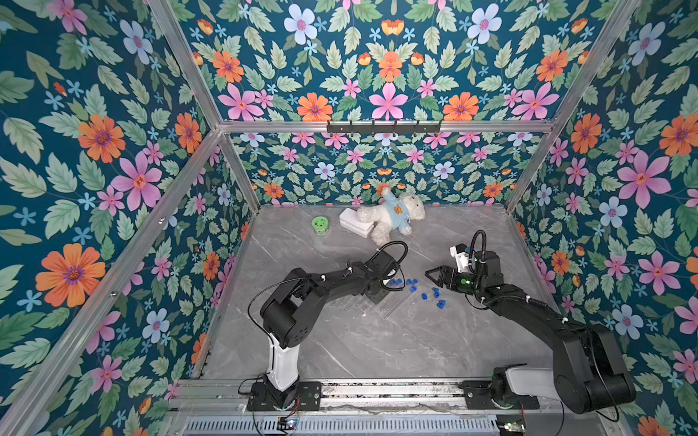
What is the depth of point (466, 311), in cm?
91.6
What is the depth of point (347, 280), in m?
0.609
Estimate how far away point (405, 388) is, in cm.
77.0
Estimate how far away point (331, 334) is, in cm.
86.9
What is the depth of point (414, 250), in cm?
107.1
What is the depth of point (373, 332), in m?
0.873
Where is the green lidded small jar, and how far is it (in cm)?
(320, 224), 109.6 cm
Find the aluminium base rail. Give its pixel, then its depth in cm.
(186, 394), 77.1 cm
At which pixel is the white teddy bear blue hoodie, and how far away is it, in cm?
(394, 212), 109.3 cm
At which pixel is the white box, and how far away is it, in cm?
(349, 218), 112.2 cm
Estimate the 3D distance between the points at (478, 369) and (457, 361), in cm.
6.2
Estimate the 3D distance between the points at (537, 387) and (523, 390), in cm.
6.1
